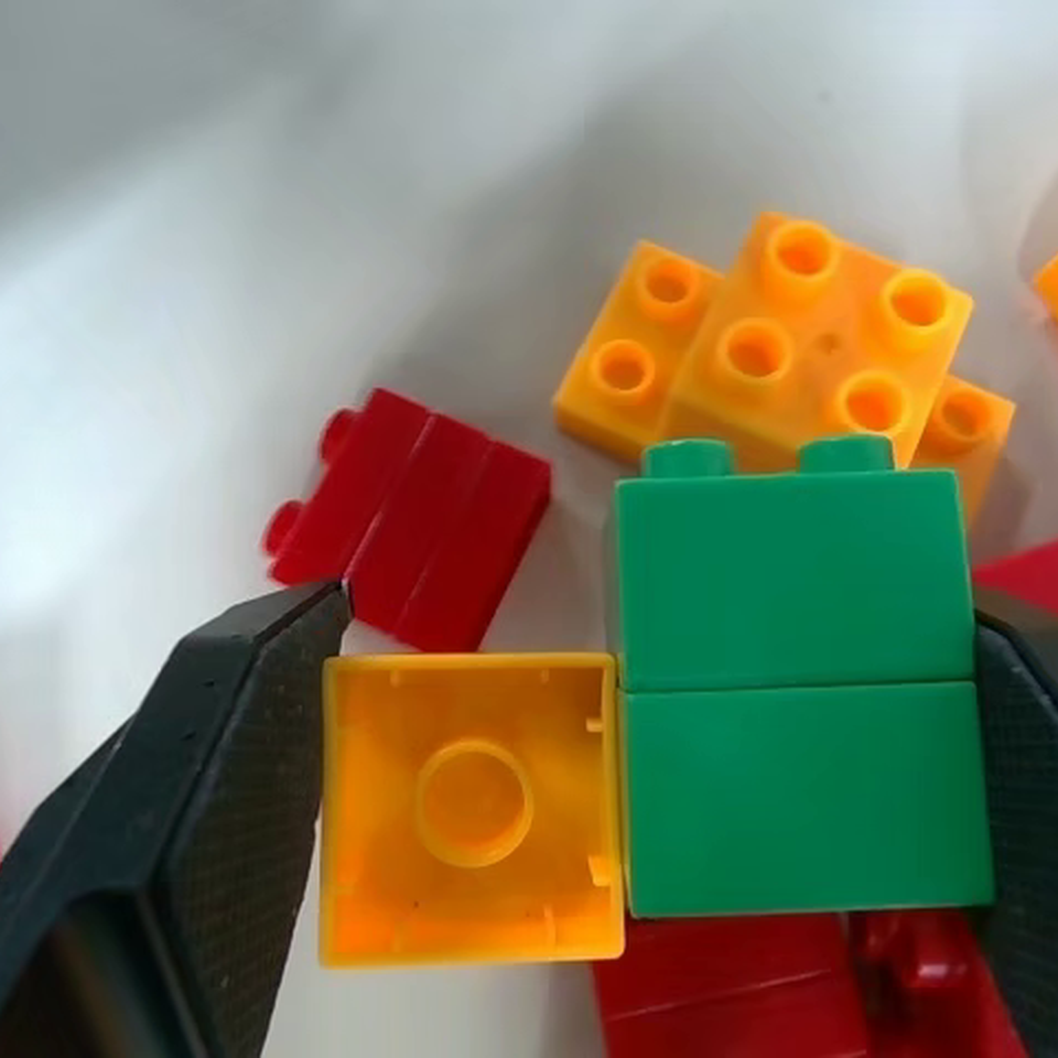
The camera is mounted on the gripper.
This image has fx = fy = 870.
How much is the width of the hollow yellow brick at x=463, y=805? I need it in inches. ~1.2 inches
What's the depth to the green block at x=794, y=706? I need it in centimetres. ~8.1 centimetres
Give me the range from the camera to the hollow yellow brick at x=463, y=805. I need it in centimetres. ~8.7 centimetres
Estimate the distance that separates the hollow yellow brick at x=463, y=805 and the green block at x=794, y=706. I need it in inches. ~1.3 inches
